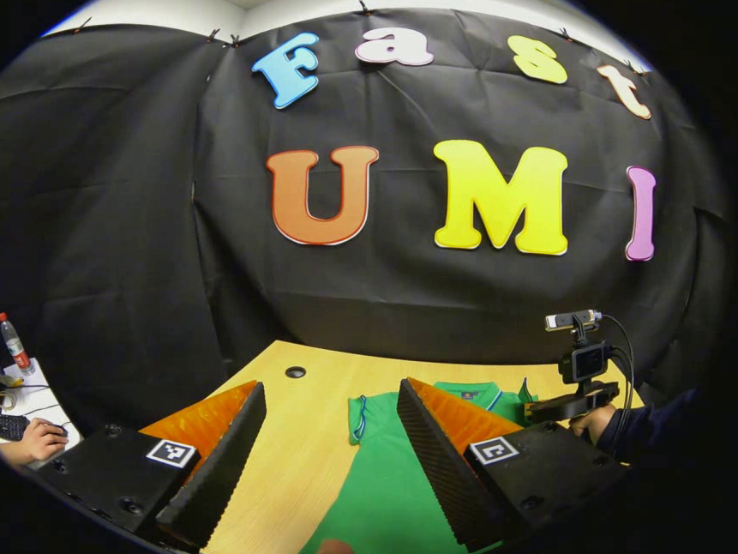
Query: Find the depth of the point at [447, 247]. Roughly is fine.
Result: Approx. 621 millimeters.
Query: Measured from the camera, is the point at [164, 393] farther than the point at [165, 117]?
Result: Yes.
Query: How far does the point at [164, 393] sit from the point at [477, 300]? Roughly is fine.
Result: Approx. 967 millimeters.
